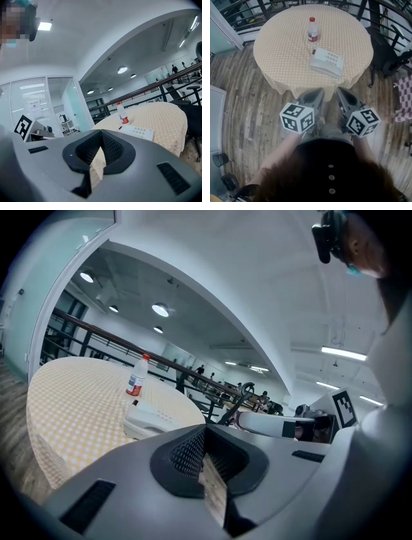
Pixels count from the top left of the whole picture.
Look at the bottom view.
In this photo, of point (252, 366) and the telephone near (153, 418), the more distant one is point (252, 366).
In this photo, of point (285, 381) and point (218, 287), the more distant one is point (285, 381).
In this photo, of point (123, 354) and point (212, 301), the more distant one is point (123, 354).
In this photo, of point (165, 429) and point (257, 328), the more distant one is point (257, 328).
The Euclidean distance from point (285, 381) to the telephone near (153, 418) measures 468 centimetres.
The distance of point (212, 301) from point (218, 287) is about 24 centimetres.
